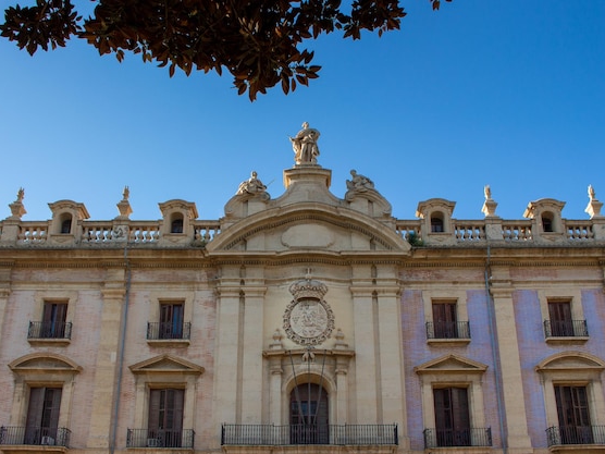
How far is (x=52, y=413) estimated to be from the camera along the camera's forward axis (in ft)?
85.1

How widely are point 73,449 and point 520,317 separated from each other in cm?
1502

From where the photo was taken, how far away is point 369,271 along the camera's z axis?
27347mm

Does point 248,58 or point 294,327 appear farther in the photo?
point 294,327

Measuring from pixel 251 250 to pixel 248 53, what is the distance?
1803cm

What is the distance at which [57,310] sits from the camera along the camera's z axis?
27473 mm

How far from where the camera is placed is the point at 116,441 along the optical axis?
25.3 meters

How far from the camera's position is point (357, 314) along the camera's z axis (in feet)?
87.6

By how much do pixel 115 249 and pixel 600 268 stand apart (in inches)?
650

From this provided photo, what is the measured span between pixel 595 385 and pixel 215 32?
20.7 meters

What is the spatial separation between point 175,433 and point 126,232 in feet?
24.0

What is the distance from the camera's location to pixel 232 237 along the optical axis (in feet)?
90.3

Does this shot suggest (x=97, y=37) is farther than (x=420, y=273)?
No

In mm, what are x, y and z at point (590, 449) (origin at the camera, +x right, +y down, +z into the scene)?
(8734, 6737, 24605)

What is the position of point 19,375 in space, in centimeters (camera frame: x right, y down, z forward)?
(-918, 479, 2622)

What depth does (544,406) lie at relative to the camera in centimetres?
2564

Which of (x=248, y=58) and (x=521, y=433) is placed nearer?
(x=248, y=58)

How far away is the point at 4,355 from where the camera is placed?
2658 cm

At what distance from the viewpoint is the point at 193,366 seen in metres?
26.0

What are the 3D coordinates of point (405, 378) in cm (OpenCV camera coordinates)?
(330, 486, 2602)

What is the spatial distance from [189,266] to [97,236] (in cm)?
362
